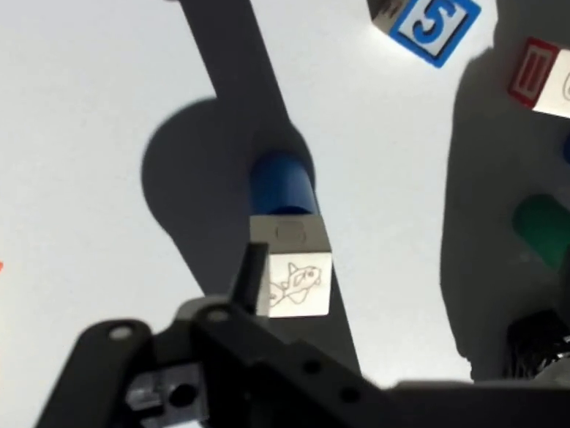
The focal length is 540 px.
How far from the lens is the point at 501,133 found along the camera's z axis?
27.9 cm

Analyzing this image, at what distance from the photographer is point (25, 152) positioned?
0.861 ft

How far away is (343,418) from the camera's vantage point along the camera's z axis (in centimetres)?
7.9

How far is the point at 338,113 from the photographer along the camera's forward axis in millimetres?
266

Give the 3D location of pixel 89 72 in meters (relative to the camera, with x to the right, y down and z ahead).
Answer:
(-0.088, -0.064, 0.247)

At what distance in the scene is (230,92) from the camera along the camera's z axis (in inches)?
10.11

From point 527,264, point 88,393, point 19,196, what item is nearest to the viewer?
point 88,393

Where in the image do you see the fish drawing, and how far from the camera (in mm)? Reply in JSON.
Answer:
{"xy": [300, 282], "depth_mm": 203}

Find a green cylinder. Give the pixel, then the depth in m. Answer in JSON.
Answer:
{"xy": [557, 229], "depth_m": 0.273}

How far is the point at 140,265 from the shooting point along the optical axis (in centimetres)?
29.8

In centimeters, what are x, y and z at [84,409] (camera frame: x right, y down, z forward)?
(-3.2, 3.1, 8.8)

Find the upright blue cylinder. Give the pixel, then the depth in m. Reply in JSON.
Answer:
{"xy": [281, 185], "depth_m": 0.241}

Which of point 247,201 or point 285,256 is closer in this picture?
point 285,256

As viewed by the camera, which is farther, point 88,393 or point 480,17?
point 480,17

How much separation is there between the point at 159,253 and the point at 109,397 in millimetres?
209

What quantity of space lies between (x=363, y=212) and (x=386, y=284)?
0.05 meters

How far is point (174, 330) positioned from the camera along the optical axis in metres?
0.12

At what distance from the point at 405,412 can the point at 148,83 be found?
8.33 inches

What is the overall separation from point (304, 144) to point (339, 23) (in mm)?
61

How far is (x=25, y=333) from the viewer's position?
0.31 m
